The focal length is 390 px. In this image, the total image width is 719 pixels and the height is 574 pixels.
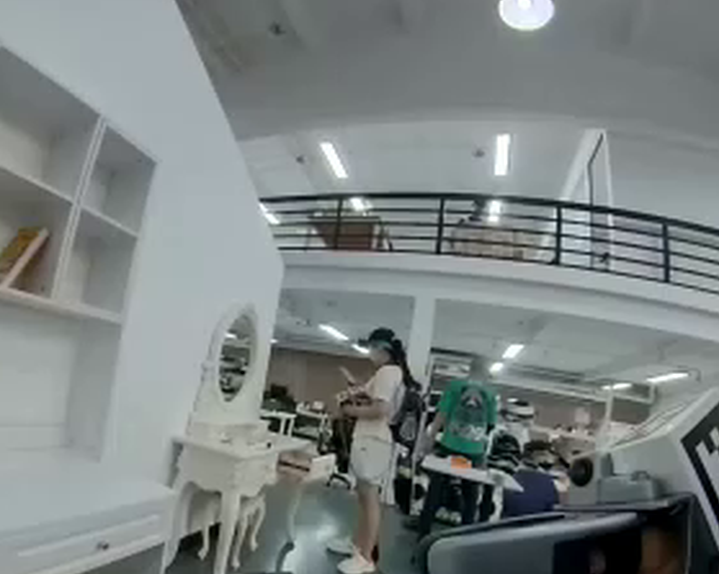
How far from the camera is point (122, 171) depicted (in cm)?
138.1

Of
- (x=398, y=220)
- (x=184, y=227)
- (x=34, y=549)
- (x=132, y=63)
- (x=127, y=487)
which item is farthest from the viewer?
(x=398, y=220)

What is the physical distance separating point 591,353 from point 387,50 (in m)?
5.00

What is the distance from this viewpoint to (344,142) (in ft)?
19.56

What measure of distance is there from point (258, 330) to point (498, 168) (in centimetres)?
463.9

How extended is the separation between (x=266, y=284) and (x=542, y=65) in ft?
15.15

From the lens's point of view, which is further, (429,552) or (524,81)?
(524,81)

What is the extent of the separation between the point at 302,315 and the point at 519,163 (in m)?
3.85

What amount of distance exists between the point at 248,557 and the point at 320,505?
151.7 centimetres

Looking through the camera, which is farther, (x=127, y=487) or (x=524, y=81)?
(x=524, y=81)

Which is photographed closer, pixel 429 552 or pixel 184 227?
pixel 429 552

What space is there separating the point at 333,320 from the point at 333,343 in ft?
1.34

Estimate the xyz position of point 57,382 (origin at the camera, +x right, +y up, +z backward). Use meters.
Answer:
(-1.101, -0.308, -1.127)

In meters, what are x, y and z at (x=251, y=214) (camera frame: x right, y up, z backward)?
(-0.704, 0.501, -2.582)

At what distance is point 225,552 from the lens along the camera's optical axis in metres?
1.59

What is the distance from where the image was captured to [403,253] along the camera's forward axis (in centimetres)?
485.7

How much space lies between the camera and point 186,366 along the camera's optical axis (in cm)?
191.9

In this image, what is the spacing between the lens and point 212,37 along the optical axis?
4.81 m

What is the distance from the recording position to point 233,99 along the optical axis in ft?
17.94

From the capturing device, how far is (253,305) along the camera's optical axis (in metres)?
2.59

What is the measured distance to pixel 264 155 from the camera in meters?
6.18

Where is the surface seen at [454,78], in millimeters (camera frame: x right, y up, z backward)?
(1292, 2722, -5117)

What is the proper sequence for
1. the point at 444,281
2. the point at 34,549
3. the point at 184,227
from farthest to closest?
the point at 444,281
the point at 184,227
the point at 34,549
